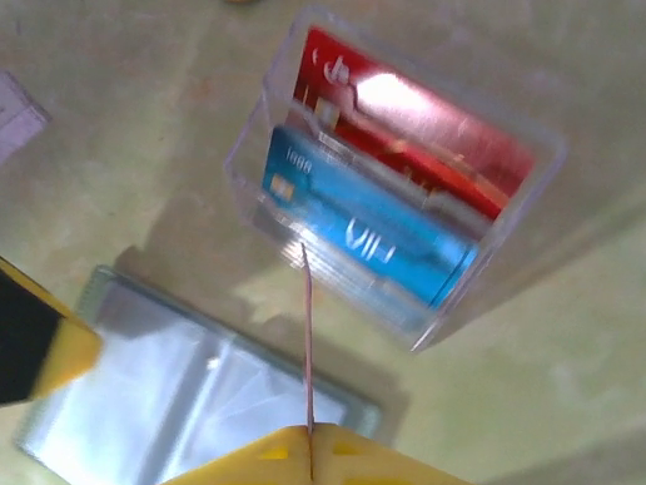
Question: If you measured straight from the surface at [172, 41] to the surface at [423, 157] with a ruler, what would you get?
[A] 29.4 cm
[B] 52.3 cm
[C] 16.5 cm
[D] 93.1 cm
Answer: C

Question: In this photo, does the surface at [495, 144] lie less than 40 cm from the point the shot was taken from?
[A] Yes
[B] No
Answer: A

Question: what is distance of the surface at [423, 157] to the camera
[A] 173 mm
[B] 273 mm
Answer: A

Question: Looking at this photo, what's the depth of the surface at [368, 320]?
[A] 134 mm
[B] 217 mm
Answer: B

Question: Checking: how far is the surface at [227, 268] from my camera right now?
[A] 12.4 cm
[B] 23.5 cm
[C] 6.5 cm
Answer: B

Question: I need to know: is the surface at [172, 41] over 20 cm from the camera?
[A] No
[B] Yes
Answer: B

